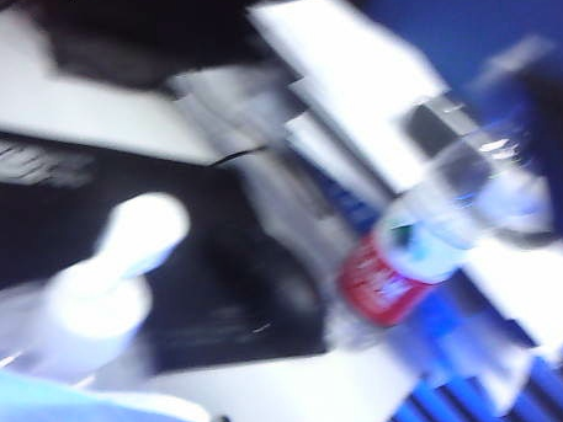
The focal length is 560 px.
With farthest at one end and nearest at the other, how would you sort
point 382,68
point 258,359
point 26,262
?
point 382,68 → point 258,359 → point 26,262

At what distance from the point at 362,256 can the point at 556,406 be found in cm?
43.9

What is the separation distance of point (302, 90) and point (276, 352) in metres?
0.225

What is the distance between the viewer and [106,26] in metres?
0.577

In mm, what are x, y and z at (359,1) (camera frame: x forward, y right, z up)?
(652, 90, 244)

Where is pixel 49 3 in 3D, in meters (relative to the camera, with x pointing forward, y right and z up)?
(0.551, -0.231, 0.208)

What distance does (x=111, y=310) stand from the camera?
177 millimetres

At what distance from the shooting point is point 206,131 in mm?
558

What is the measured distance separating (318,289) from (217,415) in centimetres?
12.3

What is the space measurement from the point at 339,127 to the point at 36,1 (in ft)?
1.077

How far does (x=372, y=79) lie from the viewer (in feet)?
1.776

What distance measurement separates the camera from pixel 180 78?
1.918ft

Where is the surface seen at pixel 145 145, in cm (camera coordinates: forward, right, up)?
(48.7, -11.9, 5.7)

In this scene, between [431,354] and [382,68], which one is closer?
[431,354]

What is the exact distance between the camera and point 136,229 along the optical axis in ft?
0.529

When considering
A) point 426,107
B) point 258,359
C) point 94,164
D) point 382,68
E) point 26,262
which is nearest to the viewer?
point 26,262

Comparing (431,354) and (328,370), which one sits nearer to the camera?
(328,370)

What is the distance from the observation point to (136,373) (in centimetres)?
32.0

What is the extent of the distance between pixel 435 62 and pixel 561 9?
0.139 meters

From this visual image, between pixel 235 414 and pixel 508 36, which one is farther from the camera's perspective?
pixel 508 36

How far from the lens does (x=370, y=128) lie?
1.557 feet

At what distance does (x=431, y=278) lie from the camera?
395 mm

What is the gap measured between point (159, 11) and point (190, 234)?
252 mm
